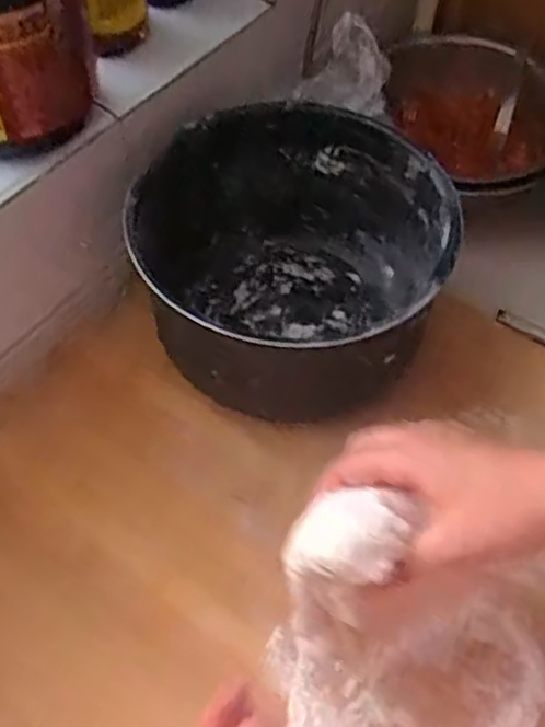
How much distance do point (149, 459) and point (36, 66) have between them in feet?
0.944

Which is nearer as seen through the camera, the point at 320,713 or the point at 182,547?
the point at 320,713

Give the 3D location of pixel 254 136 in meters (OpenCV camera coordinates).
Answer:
(-0.015, -0.192, 0.668)

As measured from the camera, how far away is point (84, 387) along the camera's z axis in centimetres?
65.1

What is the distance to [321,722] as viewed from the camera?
512mm

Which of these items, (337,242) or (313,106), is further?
(337,242)

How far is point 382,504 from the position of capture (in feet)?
1.394

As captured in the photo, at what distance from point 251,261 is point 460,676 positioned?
390 mm

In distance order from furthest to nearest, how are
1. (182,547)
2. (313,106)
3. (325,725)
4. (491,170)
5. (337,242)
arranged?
1. (491,170)
2. (337,242)
3. (313,106)
4. (182,547)
5. (325,725)

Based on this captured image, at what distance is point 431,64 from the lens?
32.63 inches

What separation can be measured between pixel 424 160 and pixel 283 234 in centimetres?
16.5

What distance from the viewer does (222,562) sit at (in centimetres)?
57.5

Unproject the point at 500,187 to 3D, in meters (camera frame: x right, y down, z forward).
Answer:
(0.204, -0.158, 0.711)

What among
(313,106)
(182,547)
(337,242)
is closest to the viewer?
(182,547)

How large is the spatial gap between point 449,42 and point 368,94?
0.255 m

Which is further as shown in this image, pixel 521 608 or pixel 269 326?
pixel 269 326

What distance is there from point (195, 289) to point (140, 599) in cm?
27.4

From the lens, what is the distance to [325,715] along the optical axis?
0.515 metres

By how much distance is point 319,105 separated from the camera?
637mm

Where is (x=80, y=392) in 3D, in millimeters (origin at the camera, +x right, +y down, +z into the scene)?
(-155, 23, 649)

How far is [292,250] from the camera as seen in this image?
2.406 feet

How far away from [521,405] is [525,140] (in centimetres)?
31.6

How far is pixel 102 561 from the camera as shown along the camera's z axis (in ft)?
1.861
